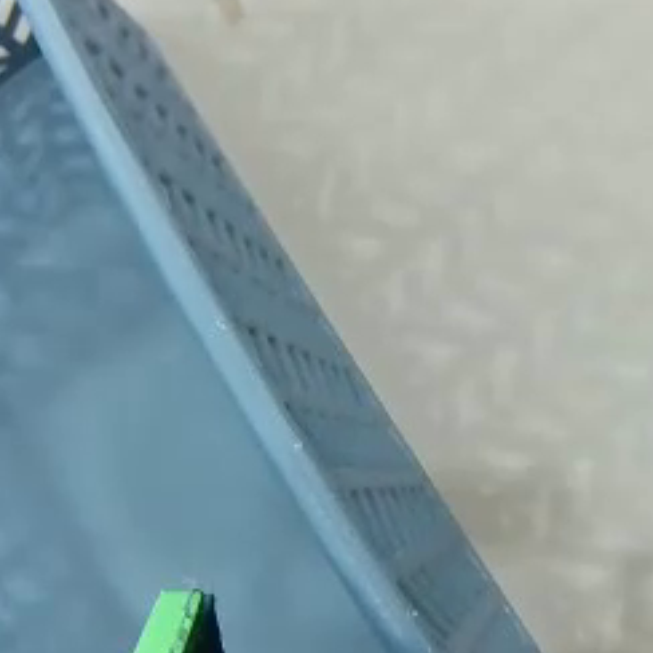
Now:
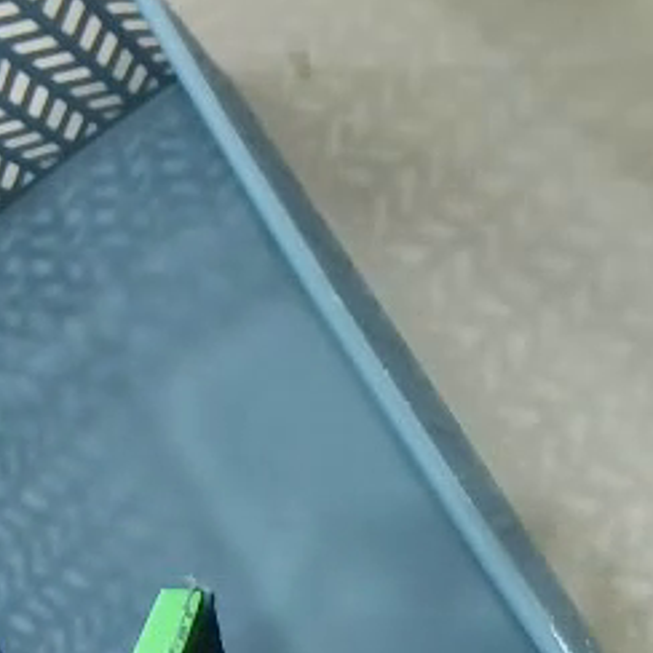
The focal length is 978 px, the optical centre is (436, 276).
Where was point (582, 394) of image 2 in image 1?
[585, 431]
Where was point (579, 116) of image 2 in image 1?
[582, 69]
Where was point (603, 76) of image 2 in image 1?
[613, 19]
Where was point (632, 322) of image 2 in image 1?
[651, 337]
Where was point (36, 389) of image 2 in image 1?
out of view
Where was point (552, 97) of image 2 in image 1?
[548, 45]
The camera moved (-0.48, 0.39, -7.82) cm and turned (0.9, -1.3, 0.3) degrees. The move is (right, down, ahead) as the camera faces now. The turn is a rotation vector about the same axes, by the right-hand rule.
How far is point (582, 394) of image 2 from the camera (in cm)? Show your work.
Same point in image 1: (585, 431)
Lens distortion: small
Corrected for the turn = (585, 431) rotated by (-0.9, 1.3, -0.3) degrees = (609, 447)
Disparity in y = 447 - 394 = 53 px
Pixels from centre = 447 - 276 = 171 px
Depth = (focal length * move down - pixels from centre * move ahead) / disparity = (978 * 0.39 - 171 * (-7.82)) / 53 = (381.42 - (-1337.22)) / 53 = 1718.64 / 53 = 32.4 cm
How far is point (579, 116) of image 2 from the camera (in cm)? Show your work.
Same point in image 1: (582, 69)
Lens distortion: small
Corrected for the turn = (582, 69) rotated by (-0.9, 1.3, -0.3) degrees = (603, 83)
Disparity in y = 83 - 116 = -33 px
Pixels from centre = 83 - 276 = -193 px
Depth = (focal length * move down - pixels from centre * move ahead) / disparity = (978 * 0.39 - (-193) * (-7.82)) / (-33) = (381.42 - 1509.26) / (-33) = -1127.84 / (-33) = 34.2 cm
